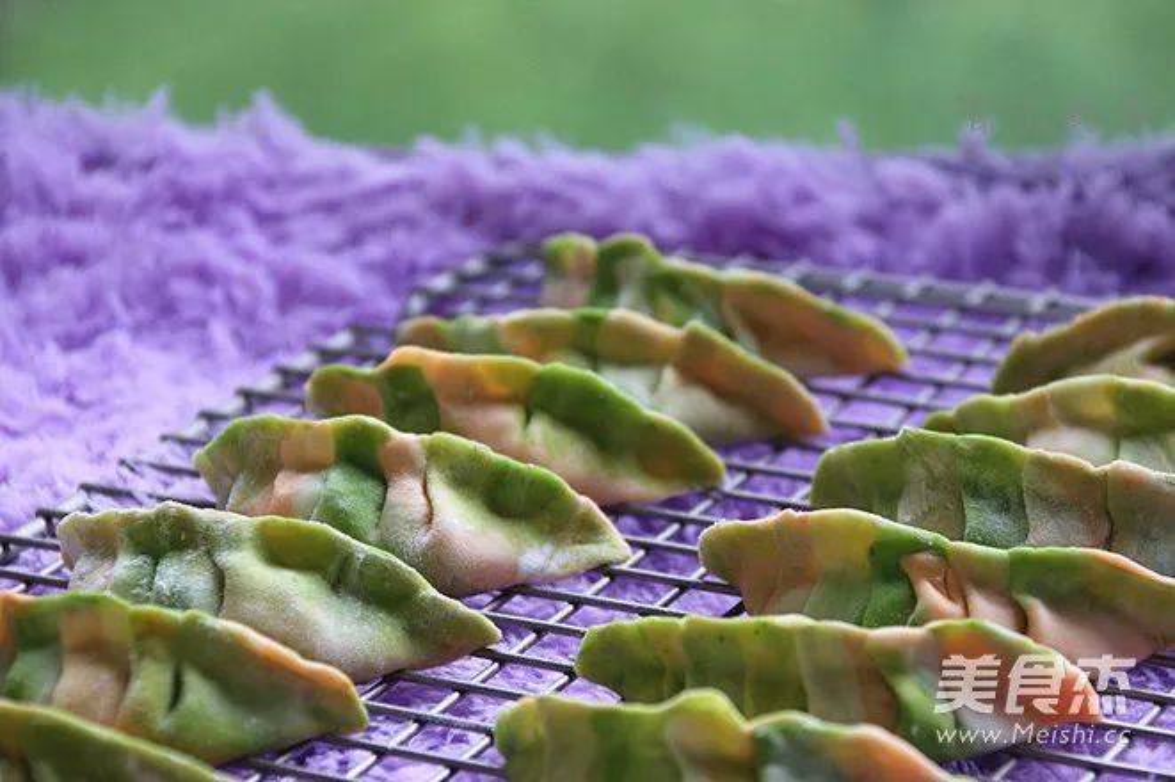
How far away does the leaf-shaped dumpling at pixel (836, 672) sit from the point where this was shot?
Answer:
54.1 cm
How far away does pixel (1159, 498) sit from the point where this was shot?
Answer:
59.4 cm
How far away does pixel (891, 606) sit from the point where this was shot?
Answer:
56.8 cm
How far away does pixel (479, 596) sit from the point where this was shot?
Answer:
60.1 cm
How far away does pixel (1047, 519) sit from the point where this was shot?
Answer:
59.9 cm
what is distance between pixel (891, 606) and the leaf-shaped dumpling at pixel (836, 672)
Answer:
3.1 cm
